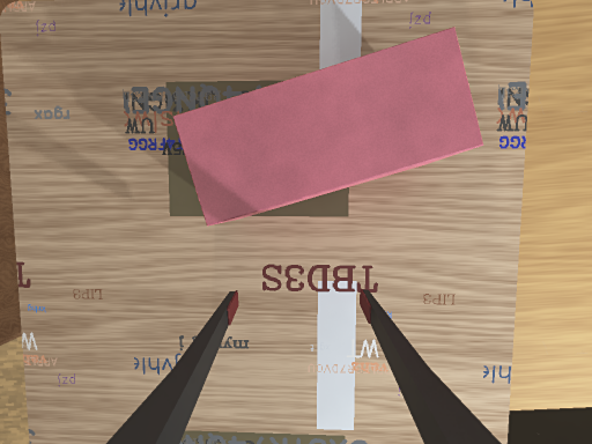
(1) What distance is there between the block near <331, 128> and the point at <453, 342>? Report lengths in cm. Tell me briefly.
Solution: Looks like 18.9 centimeters.
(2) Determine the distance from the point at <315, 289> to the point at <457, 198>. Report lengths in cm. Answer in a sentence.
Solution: It comes to 12.7 centimeters.
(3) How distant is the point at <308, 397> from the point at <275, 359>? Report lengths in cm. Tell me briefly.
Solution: Just about 4.1 centimeters.
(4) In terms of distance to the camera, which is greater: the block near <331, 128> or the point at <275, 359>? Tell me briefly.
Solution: Probably the point at <275, 359>.
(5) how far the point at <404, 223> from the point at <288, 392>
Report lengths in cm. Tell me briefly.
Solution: About 16.2 centimeters.
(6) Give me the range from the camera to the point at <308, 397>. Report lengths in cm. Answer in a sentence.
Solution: It's about 20.6 centimeters away.
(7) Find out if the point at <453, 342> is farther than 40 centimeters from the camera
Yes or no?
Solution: No
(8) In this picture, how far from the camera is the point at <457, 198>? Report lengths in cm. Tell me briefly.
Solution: Looks like 19.2 centimeters.
